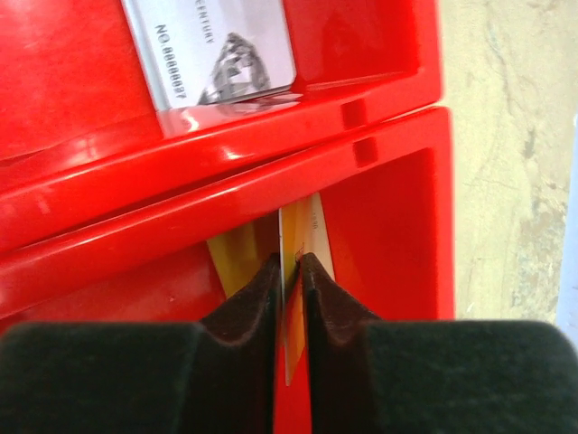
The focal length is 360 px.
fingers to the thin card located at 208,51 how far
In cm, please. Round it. around 9 centimetres
